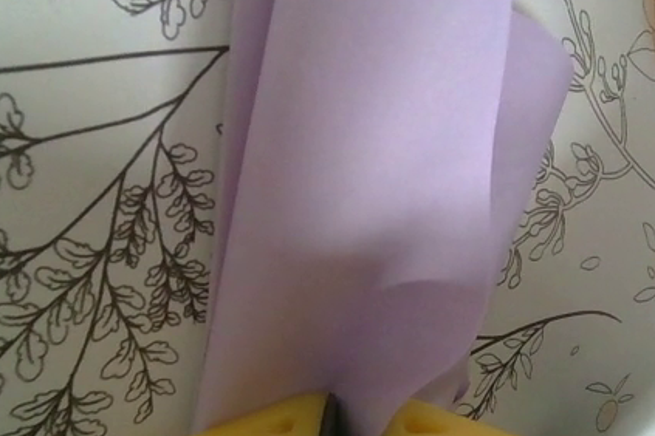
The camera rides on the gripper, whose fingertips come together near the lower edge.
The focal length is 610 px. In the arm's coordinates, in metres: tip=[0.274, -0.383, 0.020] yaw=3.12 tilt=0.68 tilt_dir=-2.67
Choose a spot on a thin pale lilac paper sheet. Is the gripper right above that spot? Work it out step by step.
Thin pale lilac paper sheet: pixel (380, 160)
Going straight down, the gripper lands at: (349, 420)
Offset right in the picture ≈ -0.001 m
Offset up in the picture ≈ 0.041 m
Picture right, in the arm's axes = (cos(yaw), sin(yaw)) = (cos(3.12), sin(3.12)) = (-1.000, 0.022)
Picture up, in the arm's axes = (-sin(yaw), cos(yaw)) = (-0.022, -1.000)
Move = offset right × picture right + offset up × picture up = -0.001 × (-1.000, 0.022) + 0.041 × (-0.022, -1.000) = (0.000, -0.041) m
Target = tip + move = (0.274, -0.383) + (0.000, -0.041) = (0.274, -0.424) m
Distance to move = √(0.000² + (-0.041)²) = 0.041 m
Lined up (within 0.02 m)? 0.041 ≥ 0.02, so no
